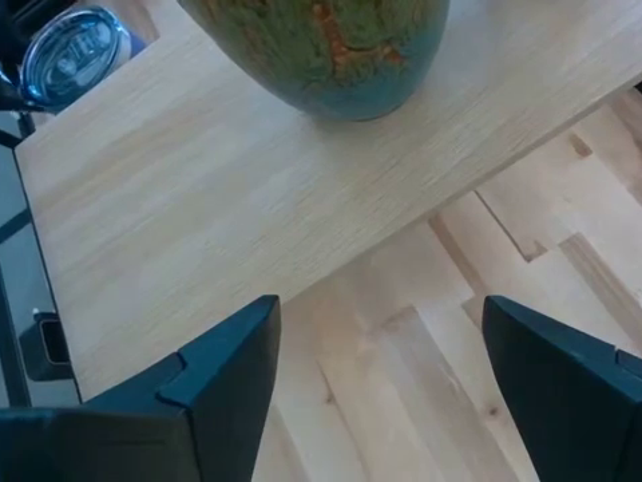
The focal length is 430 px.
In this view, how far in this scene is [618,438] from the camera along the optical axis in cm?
6.0

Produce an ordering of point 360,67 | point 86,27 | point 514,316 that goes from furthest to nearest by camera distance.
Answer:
1. point 86,27
2. point 360,67
3. point 514,316

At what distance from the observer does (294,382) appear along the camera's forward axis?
1.147 feet

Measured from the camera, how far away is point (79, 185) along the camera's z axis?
0.278m

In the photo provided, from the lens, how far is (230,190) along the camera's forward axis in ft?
0.778

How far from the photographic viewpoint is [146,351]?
231 mm

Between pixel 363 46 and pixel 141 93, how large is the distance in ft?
0.614

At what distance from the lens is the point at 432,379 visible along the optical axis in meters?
0.311

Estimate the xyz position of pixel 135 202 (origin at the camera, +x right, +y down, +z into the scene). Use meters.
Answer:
(-0.106, -0.022, 0.257)

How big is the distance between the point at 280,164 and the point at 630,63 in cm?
17.0

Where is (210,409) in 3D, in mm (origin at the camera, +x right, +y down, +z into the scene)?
(-16, 24, 63)

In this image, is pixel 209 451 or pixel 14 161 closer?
pixel 209 451

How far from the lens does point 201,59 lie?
267 millimetres

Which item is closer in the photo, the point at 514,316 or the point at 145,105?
the point at 514,316

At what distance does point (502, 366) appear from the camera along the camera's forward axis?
94 mm

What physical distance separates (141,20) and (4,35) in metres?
0.148

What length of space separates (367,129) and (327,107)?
4.2cm

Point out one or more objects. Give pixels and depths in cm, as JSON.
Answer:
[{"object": "brown mug", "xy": [327, 54], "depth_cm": 14.2}]
